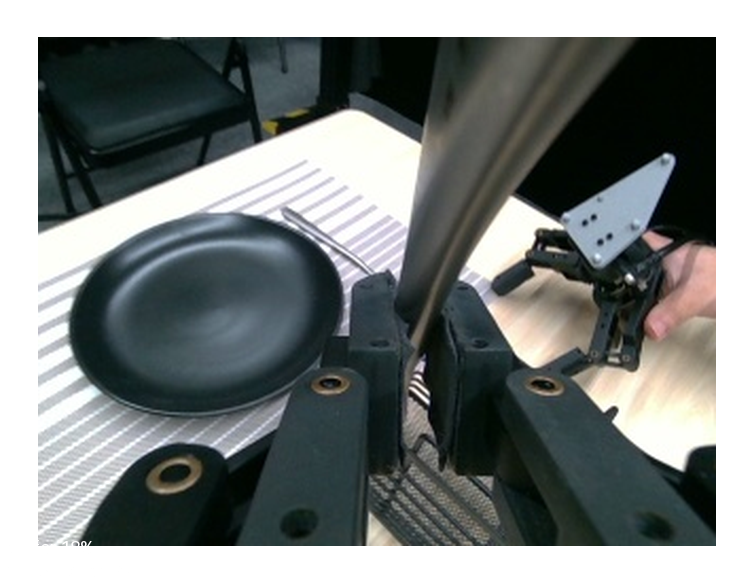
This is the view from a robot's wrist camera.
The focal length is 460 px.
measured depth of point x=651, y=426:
14.5in
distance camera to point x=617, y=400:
15.0in
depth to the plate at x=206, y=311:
15.0in
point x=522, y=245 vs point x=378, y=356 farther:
point x=522, y=245
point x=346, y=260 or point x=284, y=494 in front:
point x=284, y=494
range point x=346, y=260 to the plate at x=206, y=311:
5.5in
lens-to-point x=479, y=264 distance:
18.4in
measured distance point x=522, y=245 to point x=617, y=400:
7.3in
